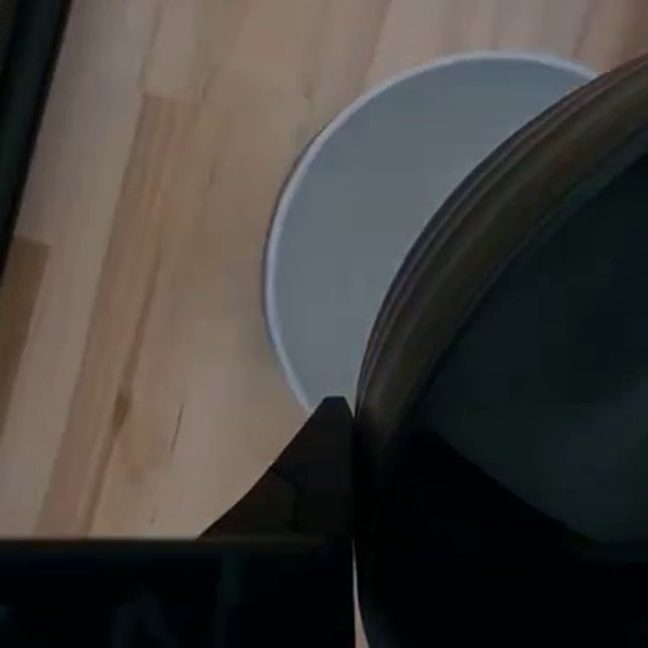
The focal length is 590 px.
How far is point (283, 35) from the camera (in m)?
0.26
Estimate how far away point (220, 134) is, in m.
0.26
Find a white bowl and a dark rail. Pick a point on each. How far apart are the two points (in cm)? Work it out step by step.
White bowl: at (362, 216), depth ≈ 26.7 cm
Dark rail: at (4, 216), depth ≈ 24.9 cm
Offset across the image ≈ 15.6 cm
Depth offset = 26.7 - 24.9 = 1.8 cm
Distance = √(offset across the image² + depth offset²) = √(15.6² + 1.8²) = 15.7 cm
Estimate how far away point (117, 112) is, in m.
0.26
